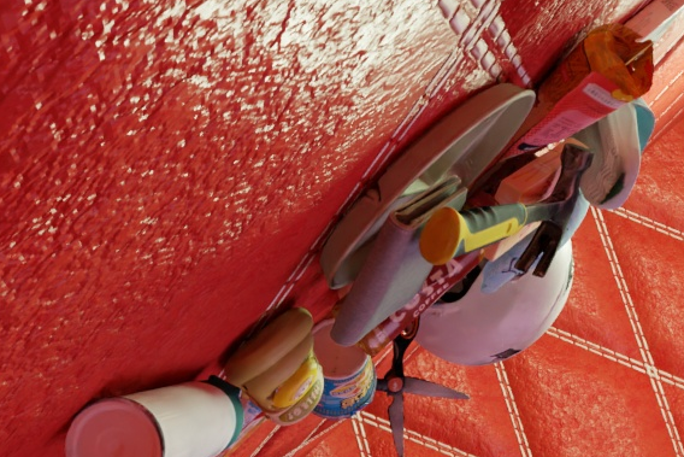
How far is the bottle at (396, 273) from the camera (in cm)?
97.7
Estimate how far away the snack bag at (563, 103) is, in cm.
104.3
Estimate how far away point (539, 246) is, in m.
1.194
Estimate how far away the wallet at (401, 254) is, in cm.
86.5
